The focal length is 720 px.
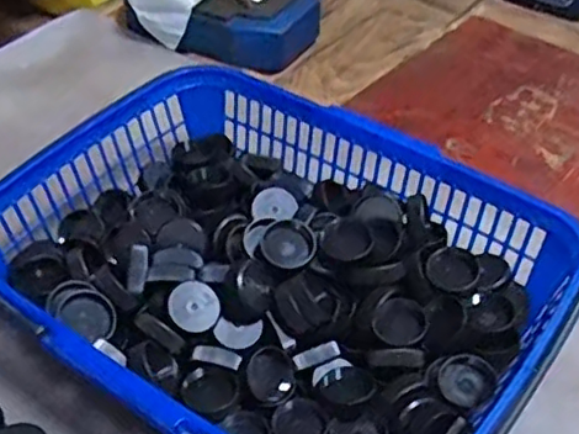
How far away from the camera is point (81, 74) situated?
0.73m

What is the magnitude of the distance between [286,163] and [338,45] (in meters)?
0.29

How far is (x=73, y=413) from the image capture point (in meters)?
0.46

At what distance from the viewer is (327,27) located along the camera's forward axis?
85.2cm

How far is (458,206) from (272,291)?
14.7 centimetres

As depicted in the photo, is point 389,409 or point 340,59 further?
point 340,59

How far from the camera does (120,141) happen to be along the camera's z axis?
0.55 m

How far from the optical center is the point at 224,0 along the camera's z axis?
775 millimetres

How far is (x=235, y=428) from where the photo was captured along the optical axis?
418 mm

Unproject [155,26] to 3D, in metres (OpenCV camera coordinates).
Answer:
(-0.138, -0.195, 0.777)

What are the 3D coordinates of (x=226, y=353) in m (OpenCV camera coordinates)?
(-0.039, 0.084, 0.441)

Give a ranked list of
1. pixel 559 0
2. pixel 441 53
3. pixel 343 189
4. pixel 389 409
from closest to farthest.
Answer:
pixel 389 409 → pixel 343 189 → pixel 441 53 → pixel 559 0

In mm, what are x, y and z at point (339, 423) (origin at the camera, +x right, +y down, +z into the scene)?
(30, 126, 429)

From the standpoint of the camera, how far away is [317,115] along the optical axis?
537mm

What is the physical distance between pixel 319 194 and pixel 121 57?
339 millimetres

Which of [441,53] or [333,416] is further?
[441,53]

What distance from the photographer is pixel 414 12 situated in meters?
0.85

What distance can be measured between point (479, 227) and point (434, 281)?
6.0 cm

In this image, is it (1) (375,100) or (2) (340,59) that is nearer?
(1) (375,100)

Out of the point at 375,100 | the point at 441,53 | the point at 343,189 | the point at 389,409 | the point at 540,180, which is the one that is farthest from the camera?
the point at 441,53

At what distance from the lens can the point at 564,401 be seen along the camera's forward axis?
45.3cm

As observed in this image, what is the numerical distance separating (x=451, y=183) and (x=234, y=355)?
0.19m

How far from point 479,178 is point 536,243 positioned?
5.6cm
